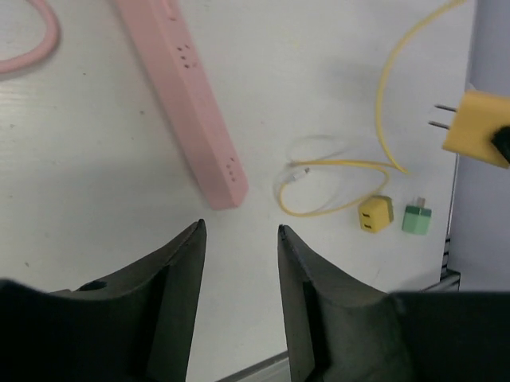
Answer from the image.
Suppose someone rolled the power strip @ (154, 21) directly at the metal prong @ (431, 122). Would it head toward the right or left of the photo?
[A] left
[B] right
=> B
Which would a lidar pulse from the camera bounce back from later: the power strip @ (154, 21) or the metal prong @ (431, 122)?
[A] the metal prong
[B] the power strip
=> A
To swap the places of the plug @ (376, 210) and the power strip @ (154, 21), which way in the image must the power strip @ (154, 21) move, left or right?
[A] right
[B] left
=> A
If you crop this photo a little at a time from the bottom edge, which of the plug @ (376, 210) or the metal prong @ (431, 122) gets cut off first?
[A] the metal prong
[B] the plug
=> B
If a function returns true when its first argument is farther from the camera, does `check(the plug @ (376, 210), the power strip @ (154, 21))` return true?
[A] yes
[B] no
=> A
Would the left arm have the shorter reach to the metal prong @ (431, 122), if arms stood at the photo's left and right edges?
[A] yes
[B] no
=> B
